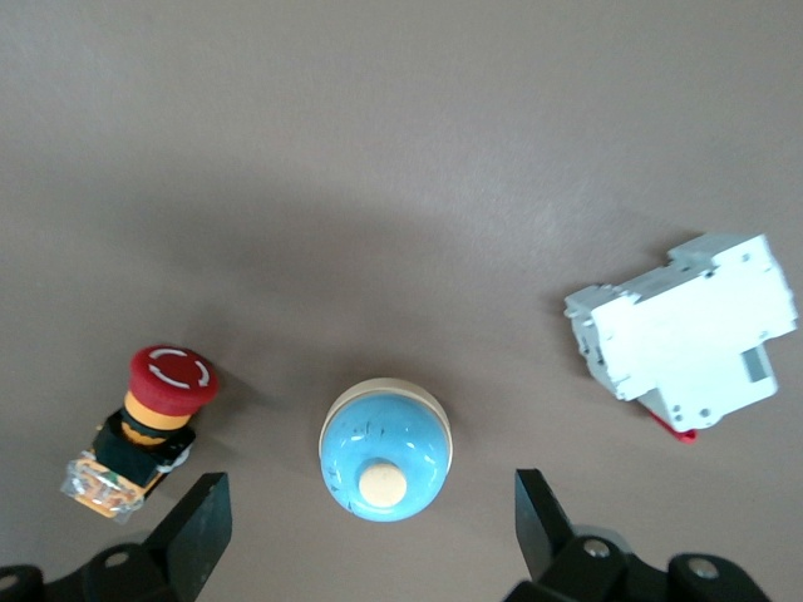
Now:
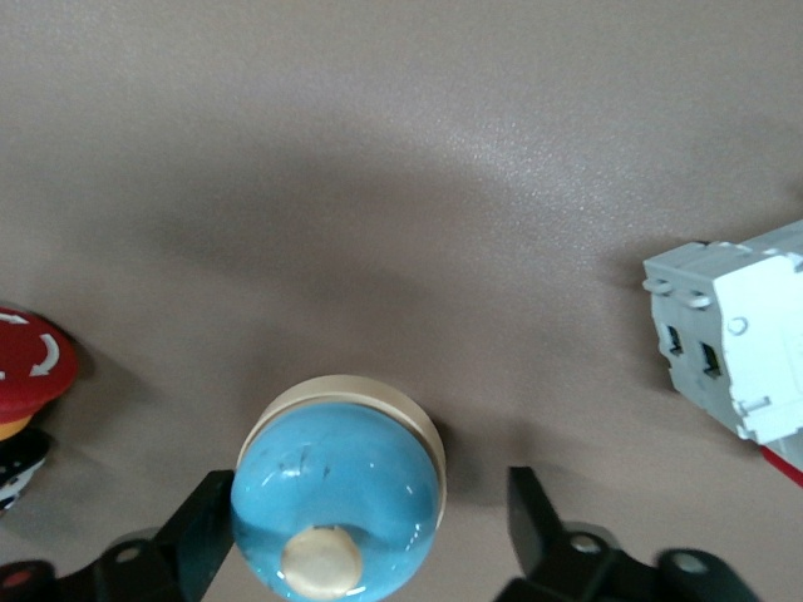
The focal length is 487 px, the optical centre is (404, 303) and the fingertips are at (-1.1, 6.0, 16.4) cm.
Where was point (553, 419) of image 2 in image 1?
[517, 399]
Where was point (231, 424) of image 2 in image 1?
[312, 414]
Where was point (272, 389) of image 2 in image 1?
[339, 389]
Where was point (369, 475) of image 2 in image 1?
[406, 434]
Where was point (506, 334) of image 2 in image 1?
[484, 346]
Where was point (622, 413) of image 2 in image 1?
[560, 392]
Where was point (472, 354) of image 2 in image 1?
[464, 359]
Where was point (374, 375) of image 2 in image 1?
[403, 377]
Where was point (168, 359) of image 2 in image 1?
[272, 374]
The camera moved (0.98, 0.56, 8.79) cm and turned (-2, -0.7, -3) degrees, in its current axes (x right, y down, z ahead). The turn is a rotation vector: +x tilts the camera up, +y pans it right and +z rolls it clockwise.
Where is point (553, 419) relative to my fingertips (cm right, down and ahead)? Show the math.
Same point in image 1: (517, 399)
Lens distortion: small
With the camera's turn undone = (517, 399) rotated by (2, 0.7, 3) degrees = (518, 388)
Shift in x = 518 - 553 = -35 px
Pixels from centre = 518 - 404 = 114 px
Depth = (focal length * move right - pixels from centre * move ahead) / shift = (487 * 0.98 - 114 * 8.79) / (-35) = (477.26 - 1002.06) / (-35) = -524.8 / (-35) = 15.0 cm
Right of the camera = (x - centre x) * depth / focal length = (553 - 404) * 15.0 / 487 = 4.6 cm
Down from the camera = (y - centre y) * depth / focal length = (419 - 303) * 15.0 / 487 = 3.6 cm
From the fingertips = (right, down, depth) - fingertips = (4.6, 3.6, 15.0) - (-1.1, 6.0, 16.4) = (5.7, -2.4, -1.4) cm
Would the fingertips close on that exact spot? no
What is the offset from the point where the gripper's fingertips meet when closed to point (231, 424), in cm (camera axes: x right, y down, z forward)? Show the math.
Same point in image 1: (312, 414)
Lens distortion: small
With the camera's turn undone = (312, 414) rotated by (2, 0.7, 3) degrees = (314, 391)
Shift in x = 314 - 231 = 83 px
Pixels from centre = 314 - 404 = -90 px
Depth = (focal length * move right - pixels from centre * move ahead) / shift = (487 * 0.98 - (-90) * 8.79) / 83 = (477.26 - (-791.1)) / 83 = 1268.36 / 83 = 15.3 cm
Right of the camera = (x - centre x) * depth / focal length = (231 - 404) * 15.3 / 487 = -5.4 cm
Down from the camera = (y - centre y) * depth / focal length = (424 - 303) * 15.3 / 487 = 3.8 cm
From the fingertips = (right, down, depth) - fingertips = (-5.4, 3.8, 15.3) - (-1.1, 6.0, 16.4) = (-4.3, -2.2, -1.1) cm
Would the fingertips close on that exact spot? no
